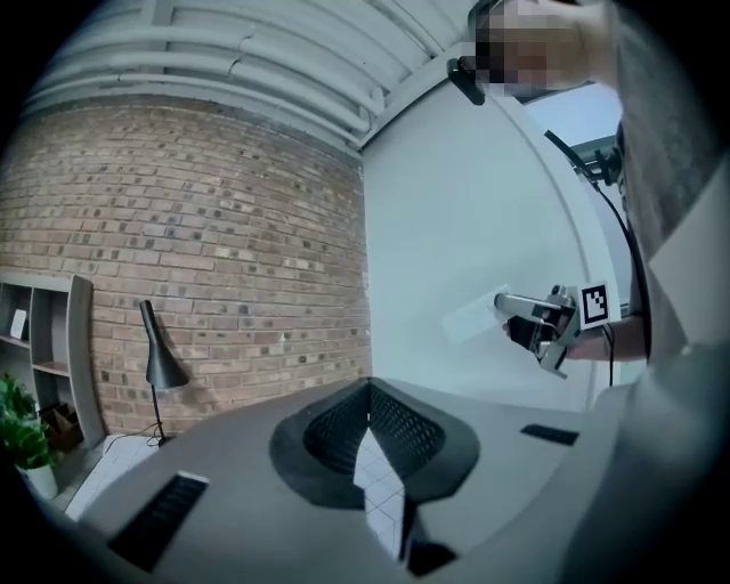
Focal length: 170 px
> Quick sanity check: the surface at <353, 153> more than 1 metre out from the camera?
yes
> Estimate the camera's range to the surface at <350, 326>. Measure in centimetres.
approx. 97.7 centimetres
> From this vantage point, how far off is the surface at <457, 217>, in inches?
approx. 27.5 inches
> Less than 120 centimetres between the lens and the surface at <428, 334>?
yes
